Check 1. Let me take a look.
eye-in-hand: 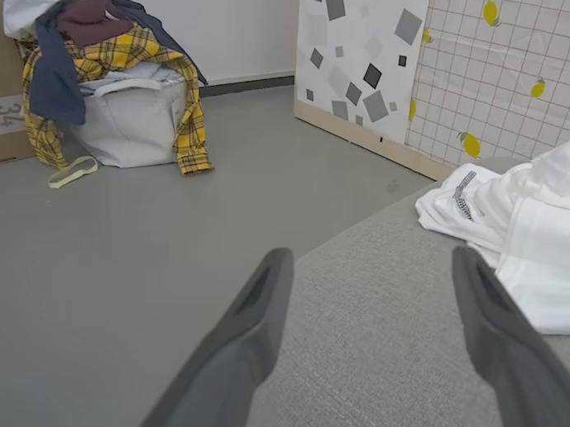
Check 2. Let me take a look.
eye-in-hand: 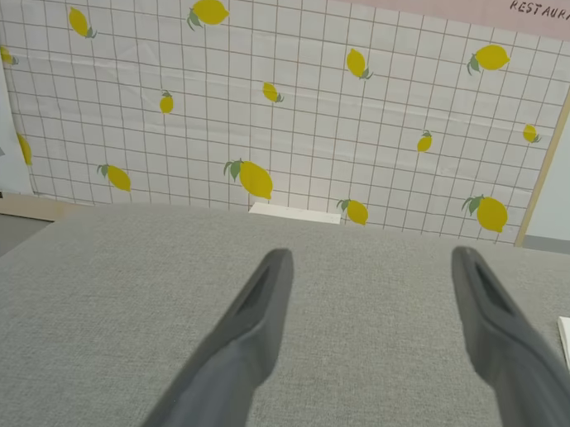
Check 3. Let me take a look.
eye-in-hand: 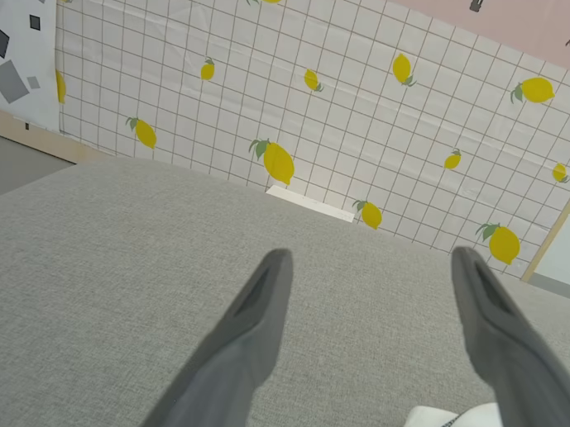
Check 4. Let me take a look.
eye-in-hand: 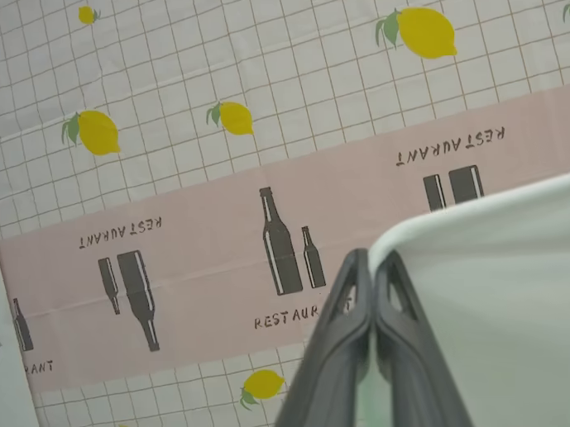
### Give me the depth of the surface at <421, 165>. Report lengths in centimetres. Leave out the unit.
63.9

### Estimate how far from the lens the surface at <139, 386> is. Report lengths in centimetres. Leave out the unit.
81.7

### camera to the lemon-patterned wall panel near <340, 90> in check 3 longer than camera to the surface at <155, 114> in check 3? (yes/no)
No.

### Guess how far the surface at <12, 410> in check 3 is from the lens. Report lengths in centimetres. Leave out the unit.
21.6

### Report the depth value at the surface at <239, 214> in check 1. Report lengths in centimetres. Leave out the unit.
112.1

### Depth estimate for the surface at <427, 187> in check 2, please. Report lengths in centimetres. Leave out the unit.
93.6

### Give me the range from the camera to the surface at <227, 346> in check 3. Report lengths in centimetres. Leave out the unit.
8.3

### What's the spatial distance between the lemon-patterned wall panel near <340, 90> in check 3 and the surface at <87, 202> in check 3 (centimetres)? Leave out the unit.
62.8

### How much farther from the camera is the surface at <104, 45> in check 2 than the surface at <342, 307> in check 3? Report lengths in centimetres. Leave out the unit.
62.1

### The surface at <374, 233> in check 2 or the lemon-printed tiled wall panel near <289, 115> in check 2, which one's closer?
surface at <374, 233> in check 2

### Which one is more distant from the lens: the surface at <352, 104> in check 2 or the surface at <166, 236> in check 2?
surface at <352, 104> in check 2

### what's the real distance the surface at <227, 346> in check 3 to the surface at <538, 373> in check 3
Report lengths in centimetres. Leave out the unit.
5.9

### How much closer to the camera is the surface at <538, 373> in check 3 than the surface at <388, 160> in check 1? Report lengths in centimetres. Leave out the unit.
135.1

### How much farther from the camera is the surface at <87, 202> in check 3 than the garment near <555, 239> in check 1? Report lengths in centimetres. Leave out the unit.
11.4

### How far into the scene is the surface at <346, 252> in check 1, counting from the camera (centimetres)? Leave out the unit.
37.1

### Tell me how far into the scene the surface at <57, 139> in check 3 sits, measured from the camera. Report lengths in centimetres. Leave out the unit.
115.7

